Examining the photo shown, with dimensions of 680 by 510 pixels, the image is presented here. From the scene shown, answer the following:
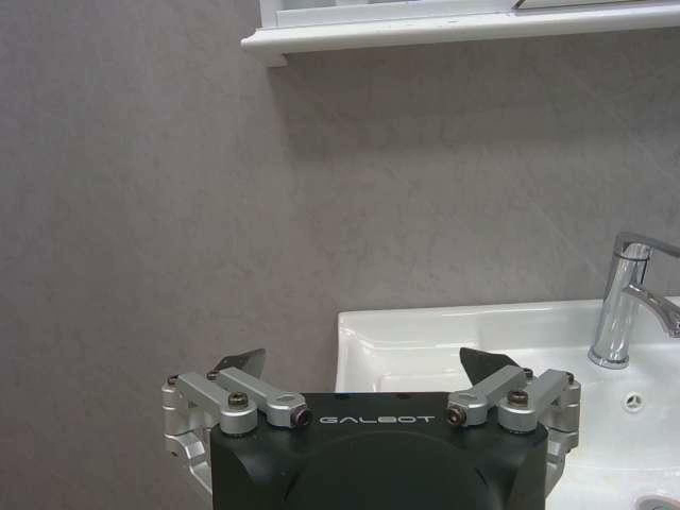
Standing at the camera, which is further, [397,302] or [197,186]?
[397,302]

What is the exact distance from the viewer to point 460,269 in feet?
2.100

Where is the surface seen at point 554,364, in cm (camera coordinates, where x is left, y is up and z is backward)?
(-31.2, -15.4, -61.0)

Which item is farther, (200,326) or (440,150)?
(200,326)

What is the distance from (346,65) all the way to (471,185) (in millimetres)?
240

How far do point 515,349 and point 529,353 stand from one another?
0.067ft

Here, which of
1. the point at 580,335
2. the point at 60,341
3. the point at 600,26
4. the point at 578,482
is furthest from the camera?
the point at 60,341

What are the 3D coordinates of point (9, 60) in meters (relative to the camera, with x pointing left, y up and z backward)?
(0.458, 0.276, -0.569)

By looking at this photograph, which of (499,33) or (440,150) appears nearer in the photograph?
(499,33)

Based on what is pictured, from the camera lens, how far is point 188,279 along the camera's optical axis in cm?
66.0

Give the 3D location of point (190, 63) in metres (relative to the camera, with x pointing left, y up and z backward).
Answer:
(0.205, 0.268, -0.563)

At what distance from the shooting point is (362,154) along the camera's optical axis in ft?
1.942

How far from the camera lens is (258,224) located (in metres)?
0.628

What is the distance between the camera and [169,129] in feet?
1.937

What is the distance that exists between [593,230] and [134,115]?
27.05 inches

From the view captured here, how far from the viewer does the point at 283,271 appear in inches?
25.59

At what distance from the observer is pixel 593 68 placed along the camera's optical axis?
1.807 ft

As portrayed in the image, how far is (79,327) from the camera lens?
2.268 ft

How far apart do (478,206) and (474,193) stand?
0.067 ft

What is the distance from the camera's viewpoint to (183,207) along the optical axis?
2.046 ft

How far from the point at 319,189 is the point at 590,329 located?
0.463m

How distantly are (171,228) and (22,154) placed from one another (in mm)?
237

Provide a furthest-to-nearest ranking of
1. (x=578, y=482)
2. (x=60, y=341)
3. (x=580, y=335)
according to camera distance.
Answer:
(x=60, y=341) > (x=580, y=335) > (x=578, y=482)
